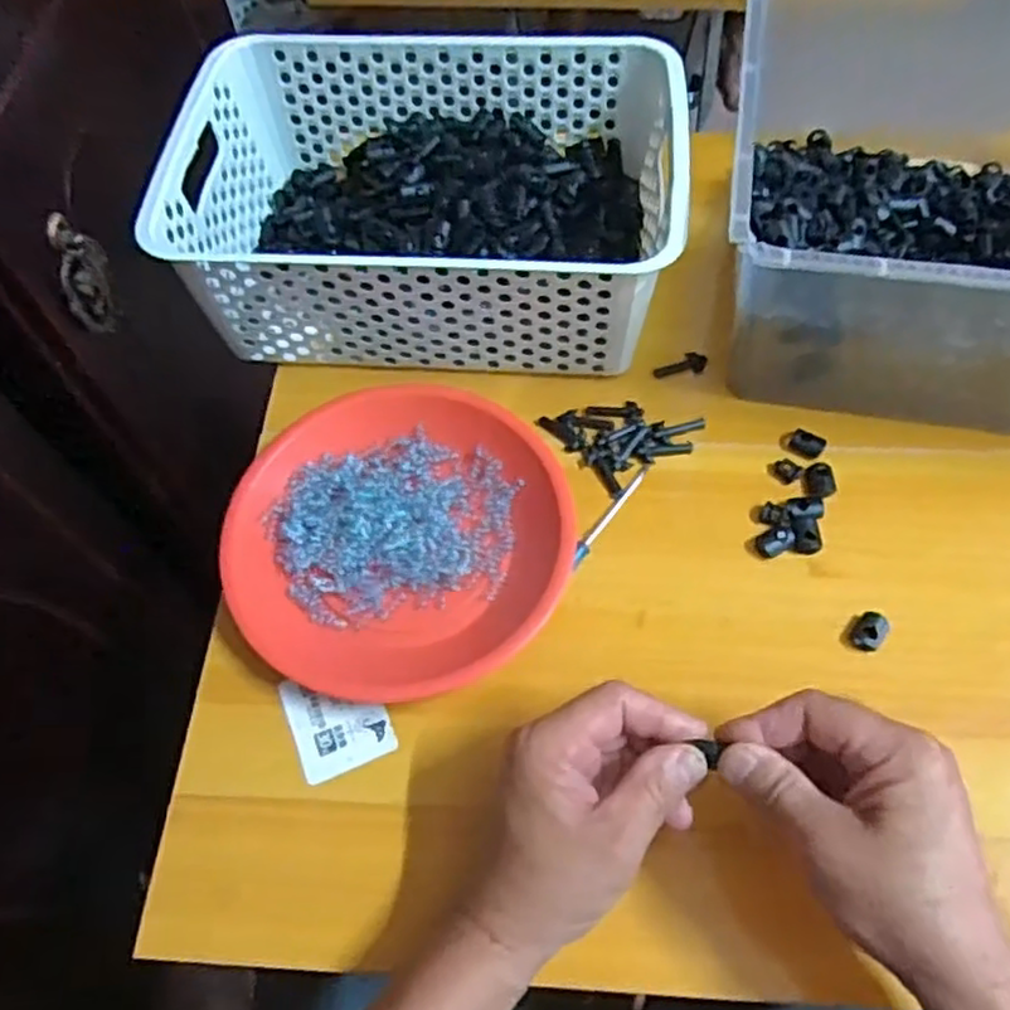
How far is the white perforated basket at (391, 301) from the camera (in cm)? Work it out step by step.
Edges: (140, 204), (690, 210)
Physical span ≈ 35.7 cm
Span in the image = √((690 - 140)² + (210 - 204)²) = 550 px
Focal length ≈ 840 px
Depth = focal length · physical span / span in the image = 840 · 35.7 / 550 = 54.5 cm
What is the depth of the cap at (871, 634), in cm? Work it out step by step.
Edges: (847, 631), (889, 631)
Physical span ≈ 2.3 cm
Span in the image = 889 - 847 = 42 px
Depth = focal length · physical span / span in the image = 840 · 2.3 / 42 = 46.0 cm
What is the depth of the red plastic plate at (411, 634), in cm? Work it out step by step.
Edges: (219, 541), (577, 538)
Physical span ≈ 20.6 cm
Span in the image = √((577 - 219)² + (541 - 538)²) = 358 px
Depth = focal length · physical span / span in the image = 840 · 20.6 / 358 = 48.3 cm
